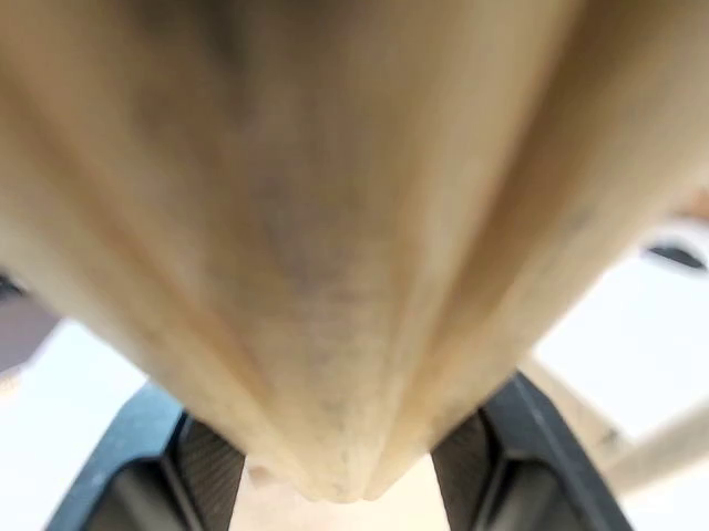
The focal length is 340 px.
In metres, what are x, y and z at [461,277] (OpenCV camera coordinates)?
(0.016, -0.001, 0.046)

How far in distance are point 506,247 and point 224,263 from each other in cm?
3.6

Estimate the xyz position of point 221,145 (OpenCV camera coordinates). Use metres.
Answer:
(-0.013, -0.014, 0.035)

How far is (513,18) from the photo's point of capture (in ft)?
0.10

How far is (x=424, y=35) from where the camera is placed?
0.100 feet

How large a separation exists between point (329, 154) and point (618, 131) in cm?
3.1

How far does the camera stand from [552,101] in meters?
0.04

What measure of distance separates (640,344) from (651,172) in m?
0.51

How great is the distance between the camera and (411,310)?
4.7cm

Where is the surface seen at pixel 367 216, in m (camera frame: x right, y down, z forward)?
(0.002, -0.008, 0.039)

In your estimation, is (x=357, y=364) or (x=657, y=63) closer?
(x=657, y=63)

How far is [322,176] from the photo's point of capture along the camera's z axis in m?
0.04

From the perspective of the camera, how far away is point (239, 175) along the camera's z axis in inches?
1.43

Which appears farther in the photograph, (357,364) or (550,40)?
(357,364)

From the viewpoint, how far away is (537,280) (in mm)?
45

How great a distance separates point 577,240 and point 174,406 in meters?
0.07

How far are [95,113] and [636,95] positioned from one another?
55 mm

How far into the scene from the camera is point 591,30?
3.1cm

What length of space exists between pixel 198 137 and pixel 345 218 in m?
0.02

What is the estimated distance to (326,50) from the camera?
3.1cm
